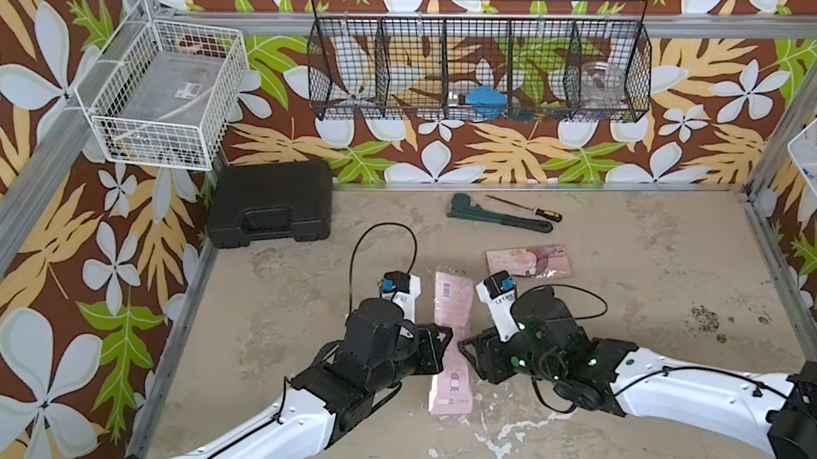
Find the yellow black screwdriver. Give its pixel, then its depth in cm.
(546, 214), 117.2 cm
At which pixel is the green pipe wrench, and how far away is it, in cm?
(460, 206), 118.2 cm
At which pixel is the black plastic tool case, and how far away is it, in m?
(261, 200), 1.196 m
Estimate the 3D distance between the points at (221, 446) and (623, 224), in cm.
90.5
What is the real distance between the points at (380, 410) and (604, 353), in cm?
31.6
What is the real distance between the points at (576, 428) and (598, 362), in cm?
29.5
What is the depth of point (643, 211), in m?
1.195
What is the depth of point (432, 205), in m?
1.202
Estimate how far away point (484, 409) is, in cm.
91.5
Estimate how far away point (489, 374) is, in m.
0.758
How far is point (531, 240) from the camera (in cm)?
115.4
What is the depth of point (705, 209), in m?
1.228
